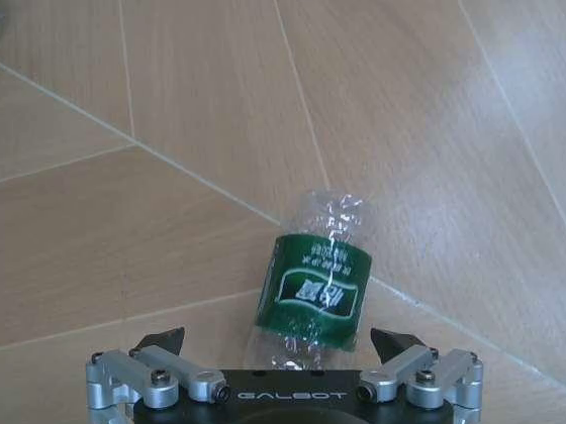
Exceeds 10 centimeters in width: the green label @ (318, 275)? Yes or no? no
